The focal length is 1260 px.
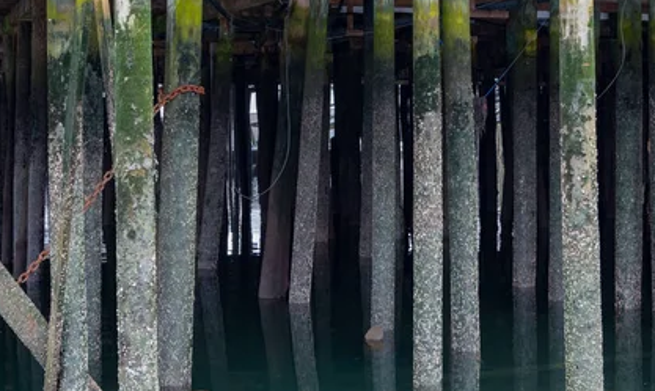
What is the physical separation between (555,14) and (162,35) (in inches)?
235

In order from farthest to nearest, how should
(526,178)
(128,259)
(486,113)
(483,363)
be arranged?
(486,113) > (526,178) > (483,363) > (128,259)

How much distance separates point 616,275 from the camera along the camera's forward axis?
1137cm

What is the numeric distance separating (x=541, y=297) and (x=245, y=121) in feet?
24.2

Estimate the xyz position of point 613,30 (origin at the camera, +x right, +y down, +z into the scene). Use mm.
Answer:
(3724, -2149, 16459)

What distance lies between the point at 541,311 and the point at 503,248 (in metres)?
5.39

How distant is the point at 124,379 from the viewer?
6.20 m

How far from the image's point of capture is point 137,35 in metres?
6.24

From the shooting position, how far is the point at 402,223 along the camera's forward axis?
1842 centimetres

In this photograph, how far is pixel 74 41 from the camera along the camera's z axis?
7.37m

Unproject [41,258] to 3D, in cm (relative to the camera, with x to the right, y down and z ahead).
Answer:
(-169, 37, 742)

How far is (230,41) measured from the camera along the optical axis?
13376 mm

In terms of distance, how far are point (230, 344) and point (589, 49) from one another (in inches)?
214

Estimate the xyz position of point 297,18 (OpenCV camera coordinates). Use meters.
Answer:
(-0.28, -1.69, 12.00)

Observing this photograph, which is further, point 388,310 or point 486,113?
point 486,113

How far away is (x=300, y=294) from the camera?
12248 mm

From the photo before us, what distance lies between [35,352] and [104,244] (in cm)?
1185

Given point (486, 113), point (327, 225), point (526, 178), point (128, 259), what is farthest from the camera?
point (486, 113)

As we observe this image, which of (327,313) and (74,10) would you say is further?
(327,313)

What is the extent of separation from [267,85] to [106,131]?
15.8ft

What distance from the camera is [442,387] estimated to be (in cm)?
914

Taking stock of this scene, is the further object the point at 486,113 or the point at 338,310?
the point at 486,113

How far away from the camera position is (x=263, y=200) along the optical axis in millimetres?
15850
